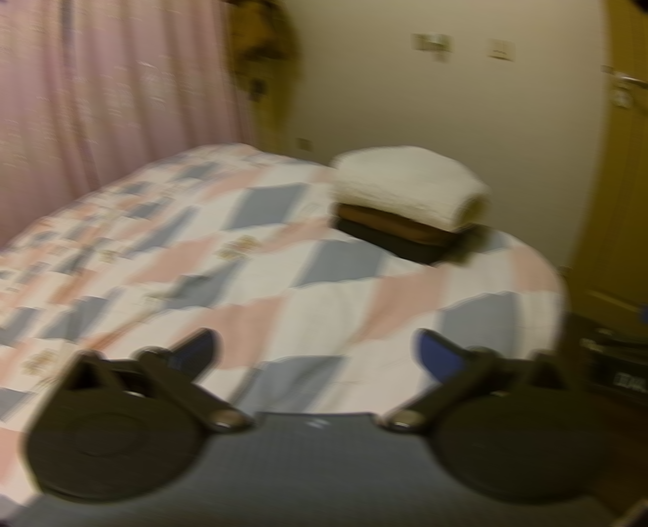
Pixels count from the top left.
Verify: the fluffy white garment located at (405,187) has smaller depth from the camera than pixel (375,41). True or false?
True.

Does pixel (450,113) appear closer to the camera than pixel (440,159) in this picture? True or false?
False.

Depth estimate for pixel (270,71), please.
186.0 centimetres.

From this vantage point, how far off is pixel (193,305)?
45.6 centimetres.

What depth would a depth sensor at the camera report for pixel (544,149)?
98.8 centimetres.

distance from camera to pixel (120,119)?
139.1 centimetres.

